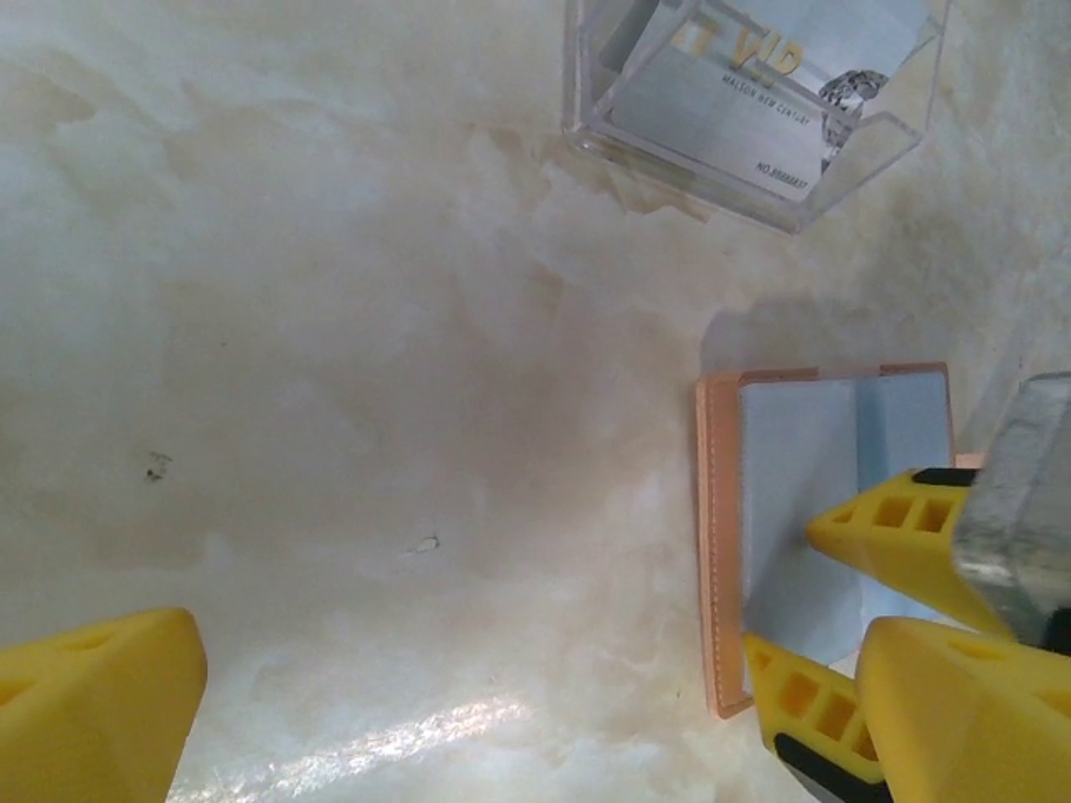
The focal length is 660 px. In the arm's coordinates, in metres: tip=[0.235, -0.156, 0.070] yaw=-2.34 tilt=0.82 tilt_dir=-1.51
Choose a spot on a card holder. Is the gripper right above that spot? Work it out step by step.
Card holder: pixel (804, 454)
Going straight down, the gripper lands at: (370, 592)
Gap right in the picture ≈ 0.142 m
Gap up in the picture ≈ 0.033 m
Picture right, in the arm's axes = (cos(yaw), sin(yaw)) = (cos(-2.34), sin(-2.34)) = (-0.696, -0.718)
Picture up, in the arm's axes = (-sin(yaw), cos(yaw)) = (0.718, -0.696)
Move = gap right × picture right + gap up × picture up = 0.142 × (-0.696, -0.718) + 0.033 × (0.718, -0.696) = (-0.075, -0.125) m
Target = tip + move = (0.235, -0.156) + (-0.075, -0.125) = (0.160, -0.281) m
Length of the move = √((-0.075)² + (-0.125)²) = 0.146 m
Lined up (within 0.02 m)? 0.146 ≥ 0.02, so no
